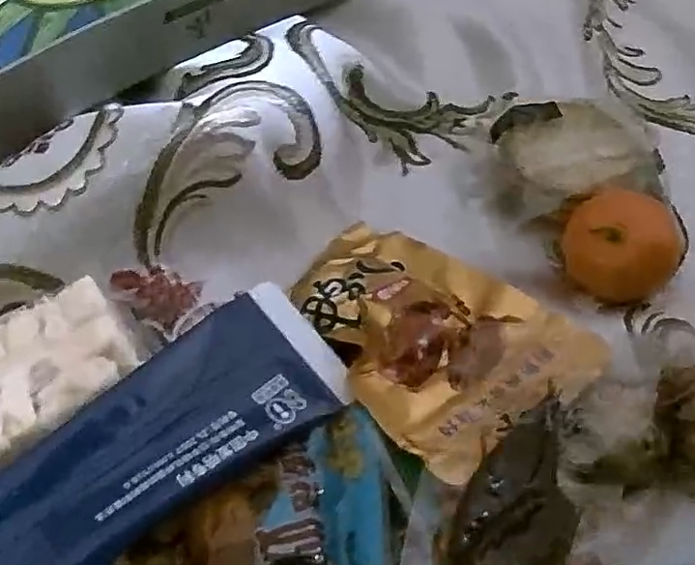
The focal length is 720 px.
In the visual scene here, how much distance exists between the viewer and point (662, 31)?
30.6 cm

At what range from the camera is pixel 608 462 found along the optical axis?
164 mm

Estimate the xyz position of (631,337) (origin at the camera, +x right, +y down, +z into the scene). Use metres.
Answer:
(0.083, 0.015, 0.200)

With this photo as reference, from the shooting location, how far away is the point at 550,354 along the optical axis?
7.47 inches

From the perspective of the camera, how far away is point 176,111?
0.212 meters

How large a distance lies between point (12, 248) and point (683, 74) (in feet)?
0.888

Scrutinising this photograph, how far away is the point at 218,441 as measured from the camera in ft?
0.575

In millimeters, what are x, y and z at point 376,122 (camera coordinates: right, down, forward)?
(9, -58, 256)

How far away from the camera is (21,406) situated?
0.174 meters

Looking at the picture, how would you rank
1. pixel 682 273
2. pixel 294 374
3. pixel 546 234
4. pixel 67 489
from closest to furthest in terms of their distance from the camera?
pixel 67 489, pixel 294 374, pixel 682 273, pixel 546 234

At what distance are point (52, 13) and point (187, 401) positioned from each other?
19.9cm

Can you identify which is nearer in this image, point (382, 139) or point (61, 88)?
point (61, 88)

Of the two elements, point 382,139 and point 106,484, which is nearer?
point 106,484

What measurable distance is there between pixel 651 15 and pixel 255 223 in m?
0.220

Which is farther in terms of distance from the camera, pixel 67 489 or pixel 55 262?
pixel 55 262

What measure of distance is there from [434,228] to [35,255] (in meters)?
0.131

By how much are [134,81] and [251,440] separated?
0.432ft

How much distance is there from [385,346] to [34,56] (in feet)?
0.474

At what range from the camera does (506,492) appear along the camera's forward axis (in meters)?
0.151

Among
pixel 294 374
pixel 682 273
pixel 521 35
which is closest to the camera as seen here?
pixel 294 374

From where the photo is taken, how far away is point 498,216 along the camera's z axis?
0.246m

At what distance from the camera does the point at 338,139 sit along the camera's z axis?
24.6 cm

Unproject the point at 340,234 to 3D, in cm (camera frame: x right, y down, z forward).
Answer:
(-0.3, -1.6, 24.4)
